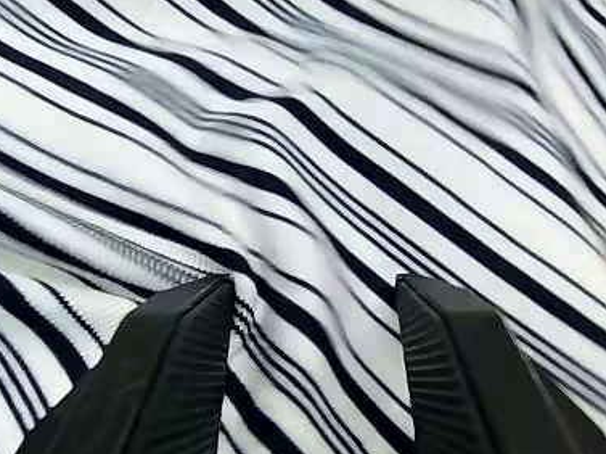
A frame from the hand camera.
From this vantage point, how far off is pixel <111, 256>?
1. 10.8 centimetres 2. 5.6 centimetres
1.
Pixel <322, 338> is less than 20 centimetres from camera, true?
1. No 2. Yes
2.
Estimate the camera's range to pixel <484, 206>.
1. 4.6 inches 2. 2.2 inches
1.
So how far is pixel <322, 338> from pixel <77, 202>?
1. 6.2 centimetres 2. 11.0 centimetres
1.
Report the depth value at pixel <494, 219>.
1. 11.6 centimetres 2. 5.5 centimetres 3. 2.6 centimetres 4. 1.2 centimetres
1.
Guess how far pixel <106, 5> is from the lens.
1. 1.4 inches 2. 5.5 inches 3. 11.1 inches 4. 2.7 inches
2.
